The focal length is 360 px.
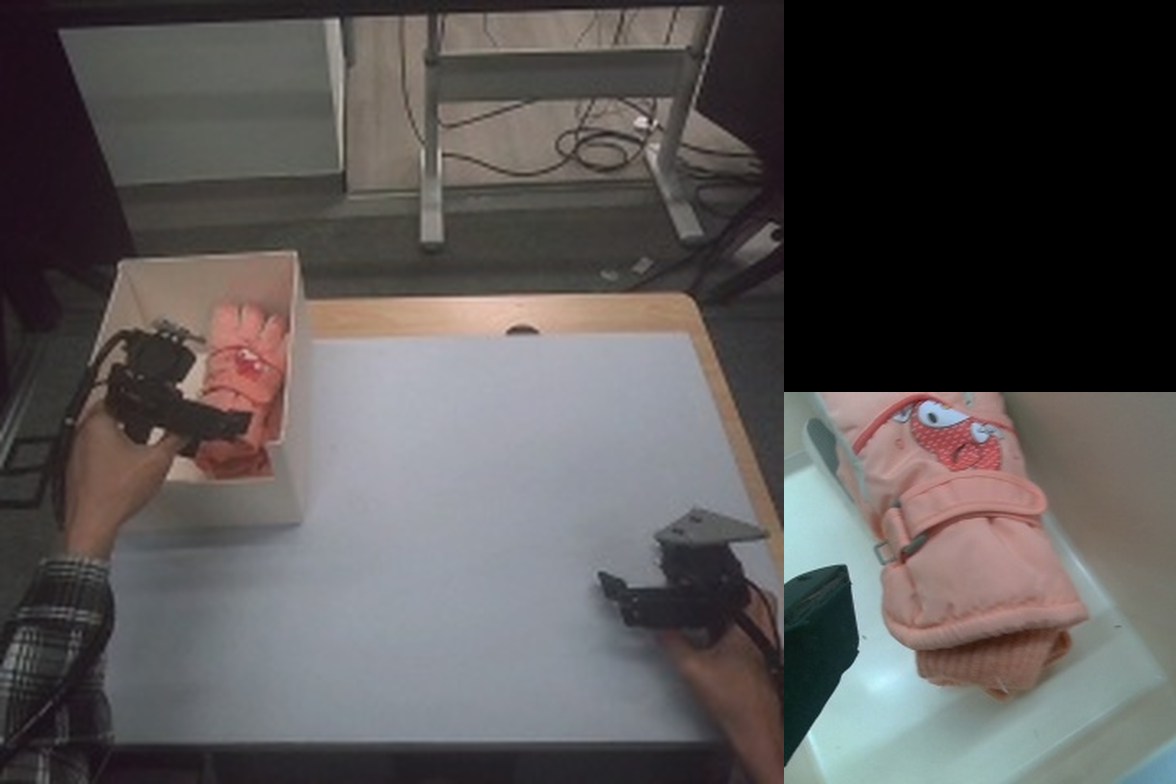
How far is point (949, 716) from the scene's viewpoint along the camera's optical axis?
0.698ft

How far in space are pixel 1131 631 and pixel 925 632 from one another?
0.144 m

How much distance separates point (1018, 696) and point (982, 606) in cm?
9.8

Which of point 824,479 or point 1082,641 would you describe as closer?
point 1082,641

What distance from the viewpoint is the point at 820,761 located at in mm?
208

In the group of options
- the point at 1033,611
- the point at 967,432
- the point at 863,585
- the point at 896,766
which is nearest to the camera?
the point at 1033,611

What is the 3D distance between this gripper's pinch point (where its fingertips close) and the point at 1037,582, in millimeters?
38

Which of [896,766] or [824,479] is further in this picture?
[824,479]

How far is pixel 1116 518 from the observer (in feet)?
0.652

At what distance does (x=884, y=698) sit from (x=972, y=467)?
0.473 ft

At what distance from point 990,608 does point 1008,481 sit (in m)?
0.061

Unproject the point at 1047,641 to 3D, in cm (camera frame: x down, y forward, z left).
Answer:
(2.3, 15.4, -3.0)

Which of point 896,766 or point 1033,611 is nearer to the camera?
point 1033,611

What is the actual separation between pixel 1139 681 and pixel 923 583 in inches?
5.96

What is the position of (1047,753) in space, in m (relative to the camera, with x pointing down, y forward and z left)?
(0.097, 0.204, -0.040)

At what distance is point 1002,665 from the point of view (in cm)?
15.4

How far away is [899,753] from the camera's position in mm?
208

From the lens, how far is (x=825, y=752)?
0.688ft

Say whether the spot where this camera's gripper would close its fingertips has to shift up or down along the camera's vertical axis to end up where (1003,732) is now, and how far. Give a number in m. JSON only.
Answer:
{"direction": "down", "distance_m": 0.090}

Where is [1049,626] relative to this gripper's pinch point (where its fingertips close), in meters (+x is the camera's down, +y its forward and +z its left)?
(0.020, 0.038, -0.017)

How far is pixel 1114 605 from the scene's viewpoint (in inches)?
9.00

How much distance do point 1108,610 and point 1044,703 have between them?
7.3 cm

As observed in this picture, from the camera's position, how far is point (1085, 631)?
0.225 metres

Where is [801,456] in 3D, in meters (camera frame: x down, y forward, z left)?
(-0.099, 0.273, 0.133)

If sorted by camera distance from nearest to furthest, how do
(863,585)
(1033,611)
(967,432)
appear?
(1033,611) → (967,432) → (863,585)

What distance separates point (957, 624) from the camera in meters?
0.139

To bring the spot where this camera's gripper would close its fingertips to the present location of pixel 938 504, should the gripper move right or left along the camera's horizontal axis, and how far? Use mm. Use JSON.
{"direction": "left", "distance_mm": 29}
